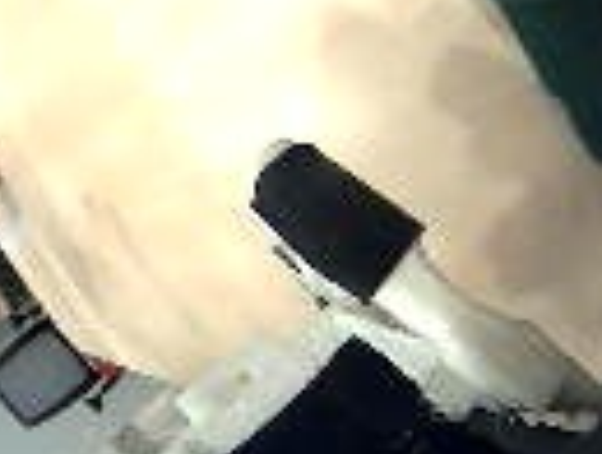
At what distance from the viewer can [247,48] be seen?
0.148m

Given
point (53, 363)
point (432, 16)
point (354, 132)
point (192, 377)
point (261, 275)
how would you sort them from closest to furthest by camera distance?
point (432, 16)
point (354, 132)
point (261, 275)
point (192, 377)
point (53, 363)

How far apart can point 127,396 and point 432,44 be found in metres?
2.766

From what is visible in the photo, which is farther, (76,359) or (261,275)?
(76,359)

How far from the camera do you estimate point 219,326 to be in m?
0.318

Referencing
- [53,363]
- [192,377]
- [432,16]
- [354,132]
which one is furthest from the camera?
[53,363]

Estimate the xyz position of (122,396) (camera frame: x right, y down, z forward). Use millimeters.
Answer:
(-1098, 1264, 2279)

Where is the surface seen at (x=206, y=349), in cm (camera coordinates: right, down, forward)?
(-8.7, 12.8, 36.2)

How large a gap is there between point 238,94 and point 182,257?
0.156 m

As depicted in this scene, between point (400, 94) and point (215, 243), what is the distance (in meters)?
0.159

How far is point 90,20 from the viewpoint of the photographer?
166 millimetres

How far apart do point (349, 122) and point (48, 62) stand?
0.768ft

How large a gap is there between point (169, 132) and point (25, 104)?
0.197 meters

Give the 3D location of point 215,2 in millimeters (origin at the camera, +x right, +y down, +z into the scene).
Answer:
(-35, -102, 137)

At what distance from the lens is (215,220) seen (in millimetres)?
232

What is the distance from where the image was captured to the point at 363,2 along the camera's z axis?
0.396ft

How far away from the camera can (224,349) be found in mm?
342

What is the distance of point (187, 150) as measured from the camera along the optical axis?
8.02 inches

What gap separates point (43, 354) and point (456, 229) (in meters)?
2.083

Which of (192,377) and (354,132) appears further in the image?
(192,377)

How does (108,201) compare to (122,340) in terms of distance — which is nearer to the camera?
(108,201)

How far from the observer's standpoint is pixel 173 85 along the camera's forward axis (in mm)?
176

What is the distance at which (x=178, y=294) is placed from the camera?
0.318 meters
